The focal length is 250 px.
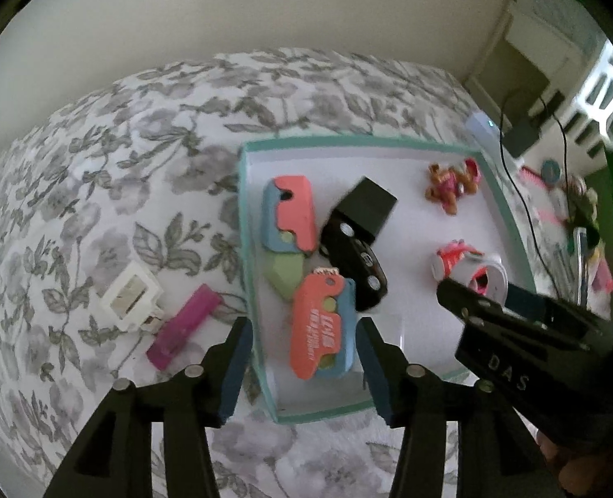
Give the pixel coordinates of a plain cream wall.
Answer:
[262, 13]

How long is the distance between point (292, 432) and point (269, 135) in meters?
0.29

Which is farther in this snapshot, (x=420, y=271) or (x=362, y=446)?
(x=420, y=271)

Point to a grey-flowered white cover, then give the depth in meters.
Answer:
[110,149], 0.236 meters

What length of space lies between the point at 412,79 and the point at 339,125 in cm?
23.7

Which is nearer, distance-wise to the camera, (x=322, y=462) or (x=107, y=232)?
(x=322, y=462)

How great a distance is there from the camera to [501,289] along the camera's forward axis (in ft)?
0.47

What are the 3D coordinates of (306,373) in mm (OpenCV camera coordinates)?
(0, 77, 144)

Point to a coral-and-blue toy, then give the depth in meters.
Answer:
(322, 329), 0.154 meters

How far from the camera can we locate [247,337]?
102 millimetres

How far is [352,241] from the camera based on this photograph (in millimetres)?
184

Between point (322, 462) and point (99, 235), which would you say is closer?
point (322, 462)

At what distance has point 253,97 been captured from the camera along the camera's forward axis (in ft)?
0.87

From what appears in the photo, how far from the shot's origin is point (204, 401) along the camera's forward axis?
62 mm

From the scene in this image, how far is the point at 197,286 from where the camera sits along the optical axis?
19.4 centimetres

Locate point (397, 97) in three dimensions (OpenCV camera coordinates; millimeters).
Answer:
(138, -231, 317)

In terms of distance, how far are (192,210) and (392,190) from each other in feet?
0.65

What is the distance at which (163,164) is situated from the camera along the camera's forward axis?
234 millimetres

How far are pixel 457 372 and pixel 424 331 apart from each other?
2.05 inches

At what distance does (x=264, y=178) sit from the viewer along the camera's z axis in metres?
0.23
